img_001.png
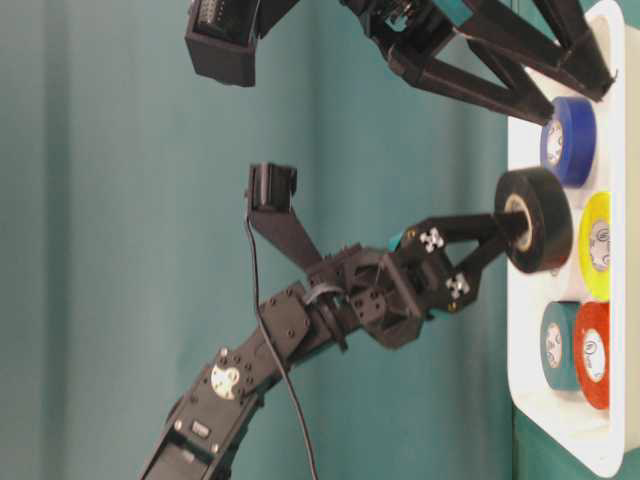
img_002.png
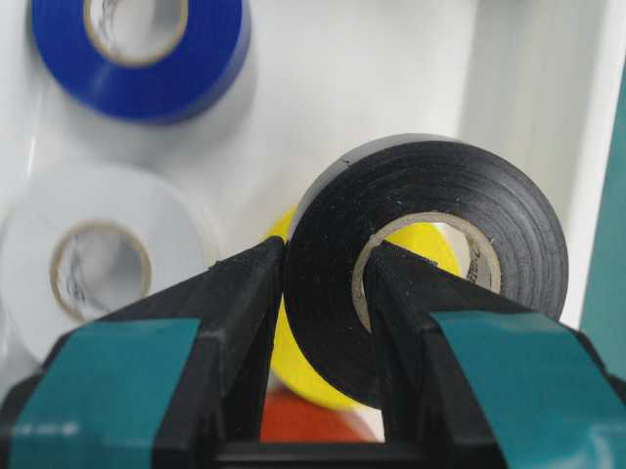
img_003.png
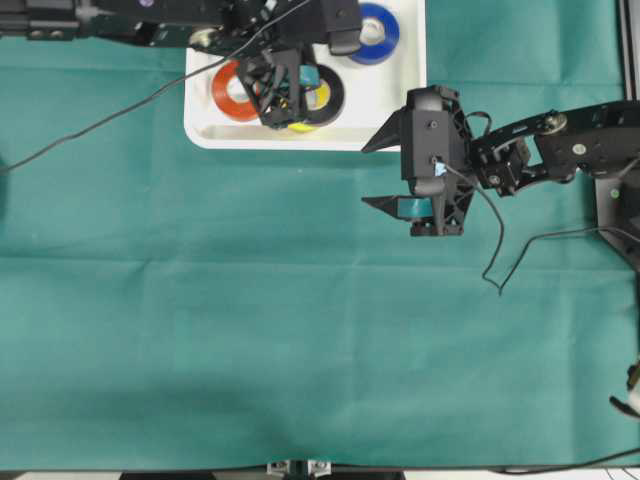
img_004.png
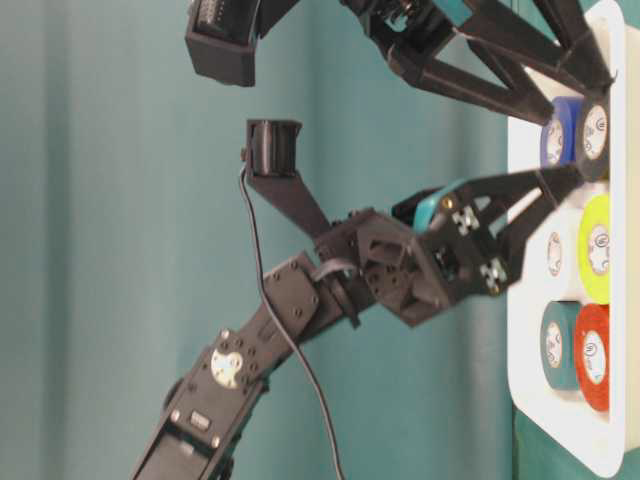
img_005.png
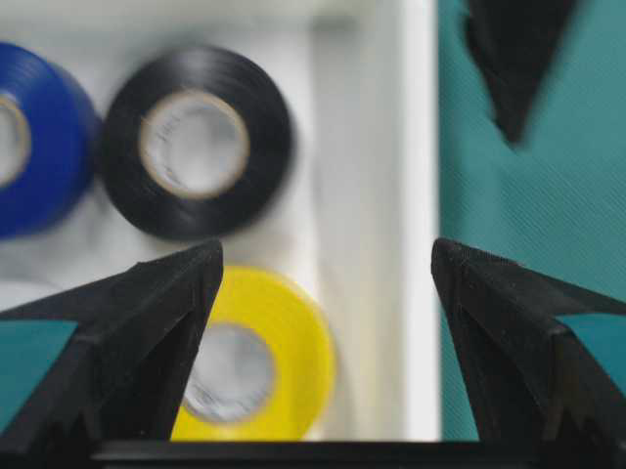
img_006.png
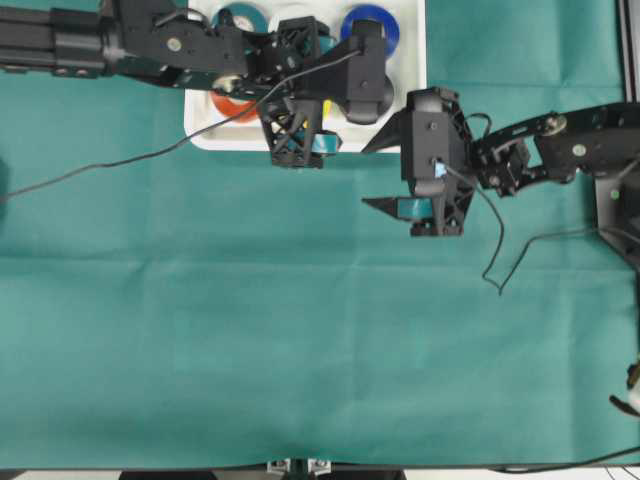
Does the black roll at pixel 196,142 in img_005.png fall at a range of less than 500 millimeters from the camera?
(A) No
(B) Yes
(B) Yes
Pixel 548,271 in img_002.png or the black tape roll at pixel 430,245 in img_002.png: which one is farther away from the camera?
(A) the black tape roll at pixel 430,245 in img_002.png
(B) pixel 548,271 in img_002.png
(A) the black tape roll at pixel 430,245 in img_002.png
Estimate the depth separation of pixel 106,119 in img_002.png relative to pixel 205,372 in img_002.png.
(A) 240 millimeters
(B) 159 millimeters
(B) 159 millimeters
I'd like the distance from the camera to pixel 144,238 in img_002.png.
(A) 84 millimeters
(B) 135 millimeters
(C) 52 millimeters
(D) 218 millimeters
(D) 218 millimeters
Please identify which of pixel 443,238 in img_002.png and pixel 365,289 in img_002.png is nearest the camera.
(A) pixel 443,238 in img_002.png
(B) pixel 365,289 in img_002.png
(B) pixel 365,289 in img_002.png
